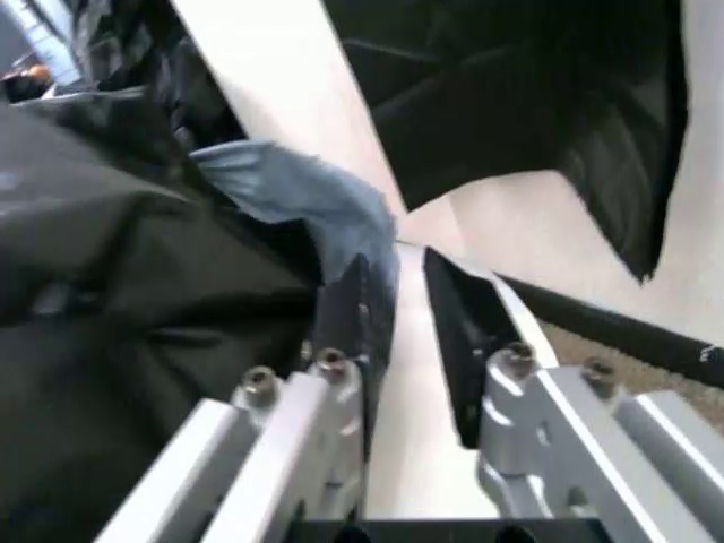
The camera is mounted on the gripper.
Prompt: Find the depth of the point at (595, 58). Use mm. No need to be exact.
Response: 246mm

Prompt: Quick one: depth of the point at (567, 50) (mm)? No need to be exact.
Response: 272mm

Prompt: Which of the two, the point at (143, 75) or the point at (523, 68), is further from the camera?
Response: the point at (143, 75)

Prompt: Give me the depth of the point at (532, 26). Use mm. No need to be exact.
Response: 289mm

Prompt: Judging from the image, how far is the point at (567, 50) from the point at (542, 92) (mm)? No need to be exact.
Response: 48mm

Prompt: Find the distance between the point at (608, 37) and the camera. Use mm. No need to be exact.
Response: 228mm

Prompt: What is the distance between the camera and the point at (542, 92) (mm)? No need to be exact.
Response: 319mm

